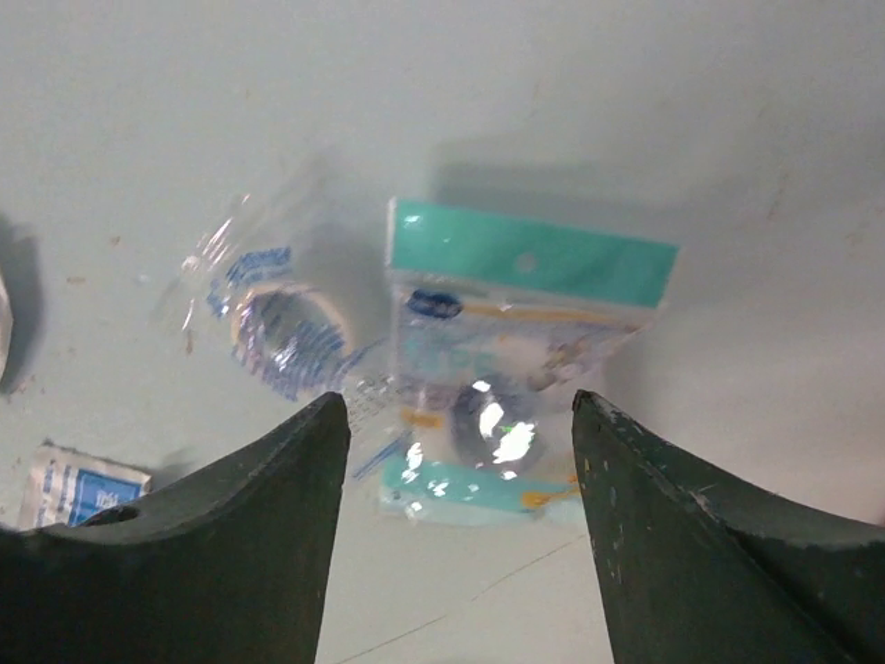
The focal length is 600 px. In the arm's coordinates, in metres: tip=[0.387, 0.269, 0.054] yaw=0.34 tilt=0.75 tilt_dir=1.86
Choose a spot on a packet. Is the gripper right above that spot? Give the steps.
Packet: at (523, 293)
Where the gripper would land: (455, 380)
Error right in the picture ≈ 0.020 m
Error up in the picture ≈ 0.026 m
Picture right, in the arm's axes = (cos(yaw), sin(yaw)) = (cos(0.34), sin(0.34)) = (0.943, 0.333)
Picture up, in the arm's axes = (-sin(yaw), cos(yaw)) = (-0.333, 0.943)
Move = error right · picture right + error up · picture up = 0.020 · (0.943, 0.333) + 0.026 · (-0.333, 0.943) = (0.010, 0.031) m
Target = tip + move = (0.387, 0.269) + (0.010, 0.031) = (0.397, 0.300) m
Distance to move = √(0.010² + 0.031²) = 0.033 m
Lined up (within 0.02 m)? 0.033 ≥ 0.02, so no
